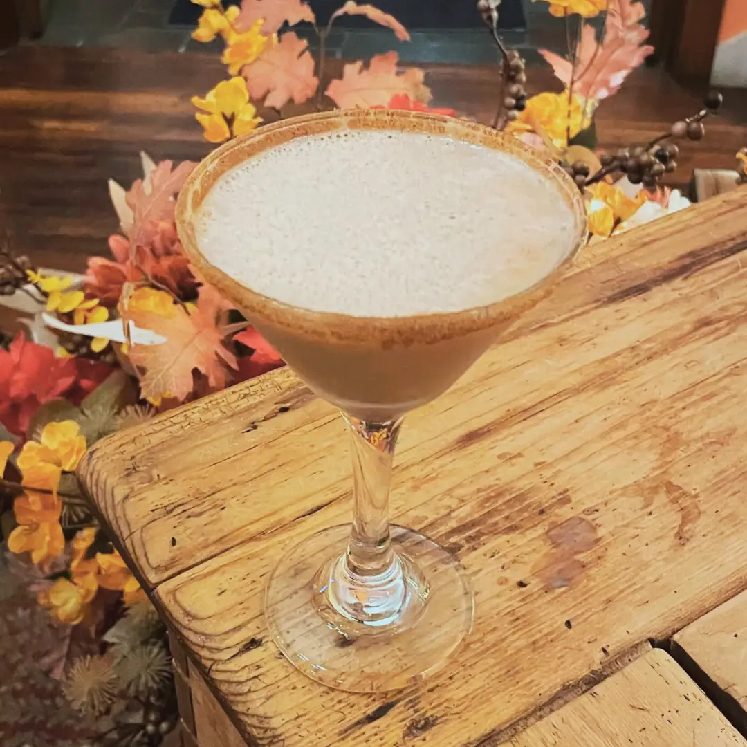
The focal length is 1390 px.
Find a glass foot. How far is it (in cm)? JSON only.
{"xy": [389, 631], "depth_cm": 46.4}
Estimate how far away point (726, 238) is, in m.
0.610
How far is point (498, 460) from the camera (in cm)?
50.3
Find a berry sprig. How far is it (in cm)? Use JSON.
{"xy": [650, 153], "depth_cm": 59.0}
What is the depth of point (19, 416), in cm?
58.4
